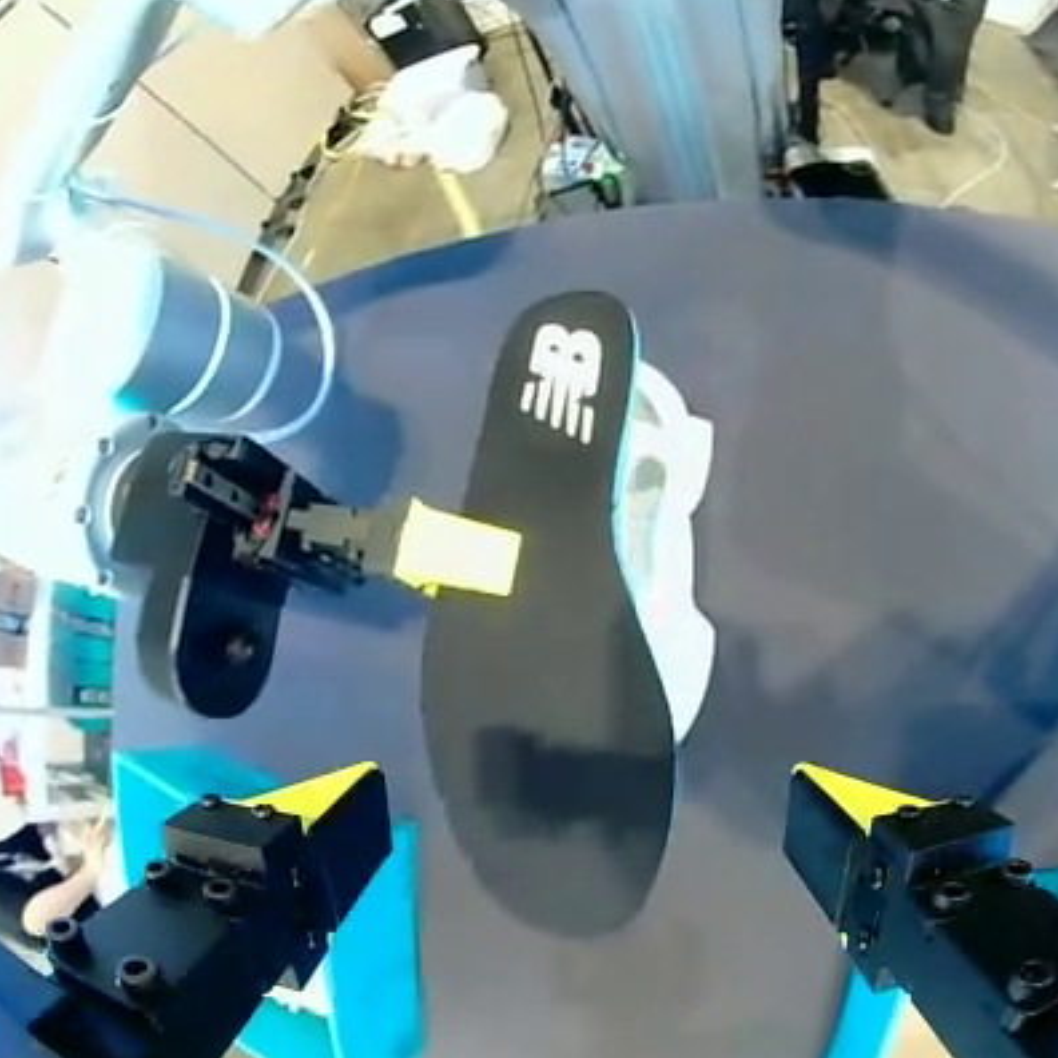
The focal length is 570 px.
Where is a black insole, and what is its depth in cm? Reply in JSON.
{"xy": [543, 695], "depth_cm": 18.4}
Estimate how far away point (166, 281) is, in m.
0.232
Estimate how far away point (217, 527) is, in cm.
18.0
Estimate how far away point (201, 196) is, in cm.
154.5
